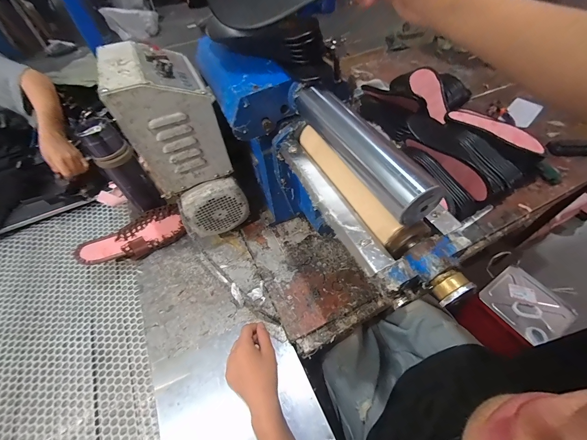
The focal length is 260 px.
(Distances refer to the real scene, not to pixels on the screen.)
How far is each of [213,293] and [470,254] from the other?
584mm

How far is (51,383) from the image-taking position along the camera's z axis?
19.57 inches

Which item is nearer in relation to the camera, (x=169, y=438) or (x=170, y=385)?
(x=169, y=438)

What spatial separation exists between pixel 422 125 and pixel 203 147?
0.554 metres

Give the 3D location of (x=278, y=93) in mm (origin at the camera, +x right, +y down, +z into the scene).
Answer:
(-23, -194, 393)

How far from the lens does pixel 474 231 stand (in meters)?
0.586

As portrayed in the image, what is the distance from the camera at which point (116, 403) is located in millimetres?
473

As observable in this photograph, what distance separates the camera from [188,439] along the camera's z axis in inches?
16.24

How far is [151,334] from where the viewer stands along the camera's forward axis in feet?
1.663

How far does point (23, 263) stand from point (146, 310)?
397mm

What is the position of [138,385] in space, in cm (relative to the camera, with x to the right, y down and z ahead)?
(-29.4, 31.4, 48.9)

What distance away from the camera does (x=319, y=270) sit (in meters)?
0.554

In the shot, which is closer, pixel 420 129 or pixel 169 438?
pixel 169 438

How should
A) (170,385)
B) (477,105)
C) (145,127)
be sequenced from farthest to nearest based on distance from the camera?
(477,105), (170,385), (145,127)

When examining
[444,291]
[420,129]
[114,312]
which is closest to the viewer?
[444,291]

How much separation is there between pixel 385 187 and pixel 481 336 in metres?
0.987

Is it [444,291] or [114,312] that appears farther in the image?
[114,312]

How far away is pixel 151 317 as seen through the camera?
0.526 metres

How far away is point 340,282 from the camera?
532 mm

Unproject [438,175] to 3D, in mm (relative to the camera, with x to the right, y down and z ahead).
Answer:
(348, -108, 608)

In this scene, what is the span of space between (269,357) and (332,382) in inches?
7.17

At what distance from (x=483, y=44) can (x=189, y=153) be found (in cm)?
44.6

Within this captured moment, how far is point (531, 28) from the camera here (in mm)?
249
